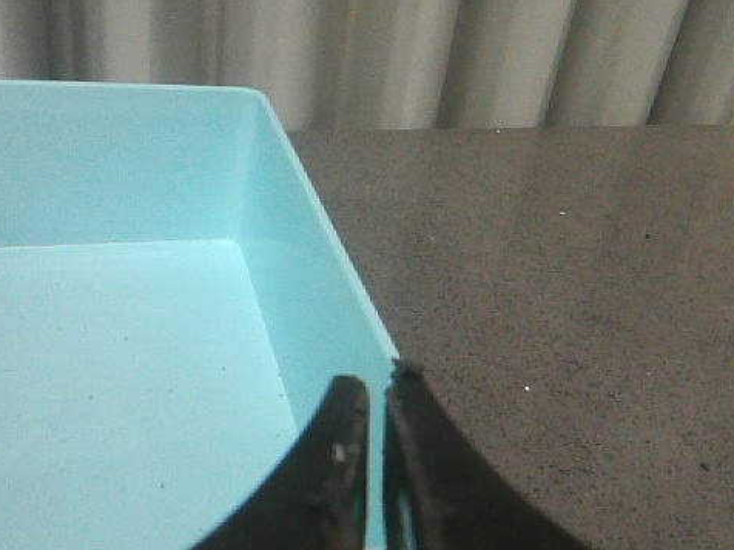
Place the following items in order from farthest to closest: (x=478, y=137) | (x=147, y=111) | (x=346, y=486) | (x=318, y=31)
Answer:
(x=478, y=137) → (x=318, y=31) → (x=147, y=111) → (x=346, y=486)

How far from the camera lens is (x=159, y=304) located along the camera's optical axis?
0.406m

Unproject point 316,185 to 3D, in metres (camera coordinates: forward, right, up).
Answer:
(0.577, -0.038, 0.068)

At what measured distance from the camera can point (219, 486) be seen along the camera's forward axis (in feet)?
1.045

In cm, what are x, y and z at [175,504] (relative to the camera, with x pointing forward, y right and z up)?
(30.8, -7.6, -9.1)

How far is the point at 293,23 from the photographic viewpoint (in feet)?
2.002

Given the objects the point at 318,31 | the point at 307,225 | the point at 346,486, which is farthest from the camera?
the point at 318,31

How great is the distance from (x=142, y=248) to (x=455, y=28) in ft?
1.176

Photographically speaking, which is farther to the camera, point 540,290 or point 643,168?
point 643,168

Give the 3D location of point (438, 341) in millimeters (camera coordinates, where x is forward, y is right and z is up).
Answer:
(443, 42, -39)

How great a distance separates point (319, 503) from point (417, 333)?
370 millimetres

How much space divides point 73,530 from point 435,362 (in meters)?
0.205

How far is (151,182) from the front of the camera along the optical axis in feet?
1.393

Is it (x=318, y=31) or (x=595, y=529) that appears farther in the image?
(x=318, y=31)

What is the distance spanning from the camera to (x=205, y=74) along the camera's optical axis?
0.608 meters

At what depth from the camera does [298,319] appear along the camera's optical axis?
342 millimetres

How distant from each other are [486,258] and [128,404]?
27.6 centimetres

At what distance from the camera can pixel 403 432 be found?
0.310ft

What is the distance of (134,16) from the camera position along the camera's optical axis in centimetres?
57.3

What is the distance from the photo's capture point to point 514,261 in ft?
1.759

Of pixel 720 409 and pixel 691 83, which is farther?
pixel 691 83

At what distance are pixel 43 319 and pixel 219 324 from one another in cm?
8.5

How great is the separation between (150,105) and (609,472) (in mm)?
299
